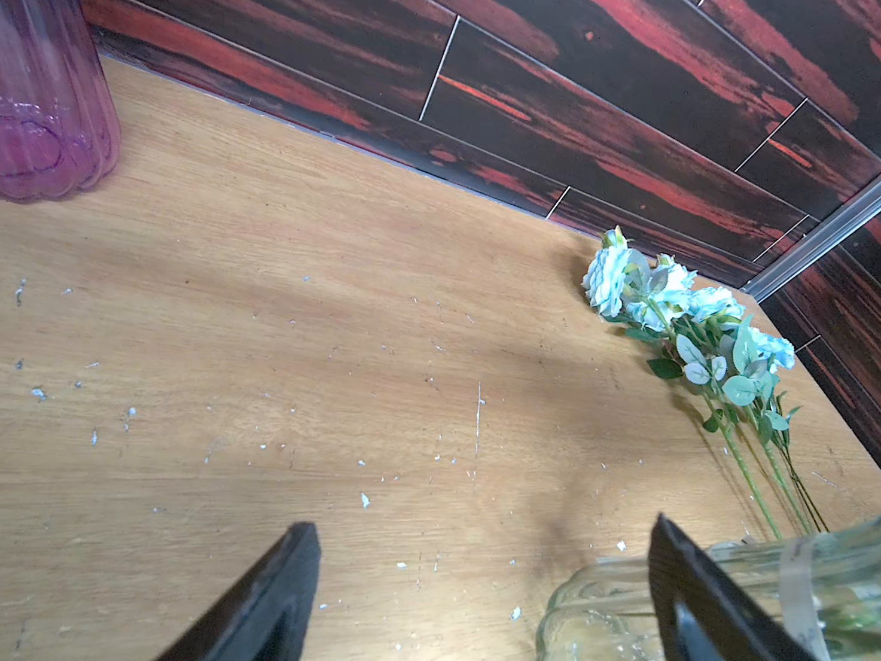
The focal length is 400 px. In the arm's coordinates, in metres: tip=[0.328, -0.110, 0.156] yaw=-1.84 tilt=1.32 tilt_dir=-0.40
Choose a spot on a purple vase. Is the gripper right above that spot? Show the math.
Purple vase: at (0, 108)
Going straight down, the gripper lands at: (329, 651)
Error right in the image ≈ -0.240 m
Error up in the image ≈ 0.193 m
Image right, in the arm's axes = (cos(yaw), sin(yaw)) = (cos(-1.84), sin(-1.84)) = (-0.266, -0.964)
Image up, in the arm's axes = (-sin(yaw), cos(yaw)) = (0.964, -0.266)
Move = error right * image right + error up * image up = -0.240 * (-0.266, -0.964) + 0.193 * (0.964, -0.266) = (0.250, 0.180) m
New position = tip + move = (0.328, -0.110) + (0.250, 0.180) = (0.578, 0.070) m
Length of the move = sqrt(0.250^2 + 0.180^2) = 0.308 m
Lined up (within 0.02 m)? 0.308 >= 0.02, so no
